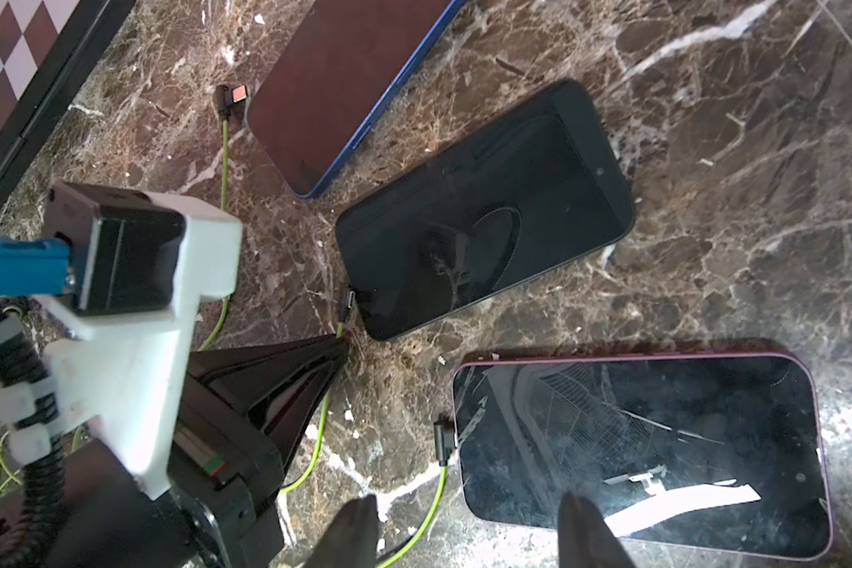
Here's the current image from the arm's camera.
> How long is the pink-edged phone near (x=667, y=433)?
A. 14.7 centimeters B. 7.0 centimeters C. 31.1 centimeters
A. 14.7 centimeters
